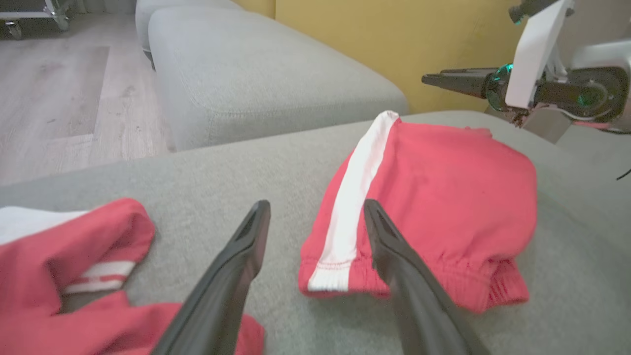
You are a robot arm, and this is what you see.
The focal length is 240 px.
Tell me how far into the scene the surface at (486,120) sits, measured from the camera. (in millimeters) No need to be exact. ~496 mm
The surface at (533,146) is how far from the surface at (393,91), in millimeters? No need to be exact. ~332 mm
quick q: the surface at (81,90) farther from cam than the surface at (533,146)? Yes
